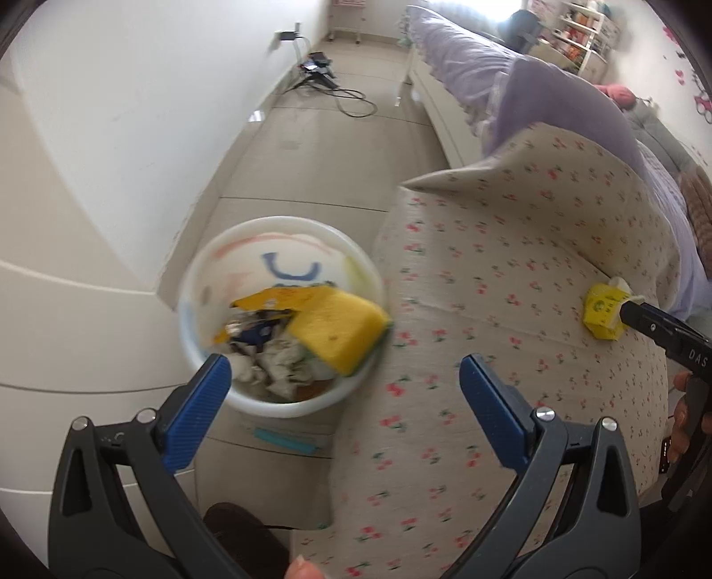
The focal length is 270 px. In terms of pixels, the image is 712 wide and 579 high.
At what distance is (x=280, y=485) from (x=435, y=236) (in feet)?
1.548

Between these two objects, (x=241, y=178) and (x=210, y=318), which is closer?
(x=210, y=318)

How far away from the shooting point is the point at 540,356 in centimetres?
21.1

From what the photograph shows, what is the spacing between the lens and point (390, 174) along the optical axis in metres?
0.803

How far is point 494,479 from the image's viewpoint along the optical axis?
0.155 meters

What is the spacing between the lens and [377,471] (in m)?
0.158

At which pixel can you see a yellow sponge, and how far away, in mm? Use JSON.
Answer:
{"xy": [340, 332], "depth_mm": 205}

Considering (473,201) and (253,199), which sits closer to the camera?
(473,201)

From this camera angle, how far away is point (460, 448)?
16.9 centimetres

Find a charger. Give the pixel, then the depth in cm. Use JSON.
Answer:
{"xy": [320, 73], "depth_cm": 102.8}

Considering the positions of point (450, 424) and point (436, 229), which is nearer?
point (450, 424)

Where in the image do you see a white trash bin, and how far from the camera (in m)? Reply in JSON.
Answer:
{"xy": [196, 329], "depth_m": 0.221}

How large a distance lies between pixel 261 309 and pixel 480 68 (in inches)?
25.47

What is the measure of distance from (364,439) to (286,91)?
139.8 centimetres

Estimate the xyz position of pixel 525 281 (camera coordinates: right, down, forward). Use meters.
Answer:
(0.198, 0.001, 0.253)

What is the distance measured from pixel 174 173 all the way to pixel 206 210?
171 millimetres

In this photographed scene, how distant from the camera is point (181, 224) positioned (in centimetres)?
52.4

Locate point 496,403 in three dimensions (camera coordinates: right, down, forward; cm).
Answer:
(4.9, 4.0, 7.2)

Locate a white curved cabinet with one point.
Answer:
(66, 285)

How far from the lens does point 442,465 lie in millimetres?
162

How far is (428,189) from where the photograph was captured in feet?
0.987
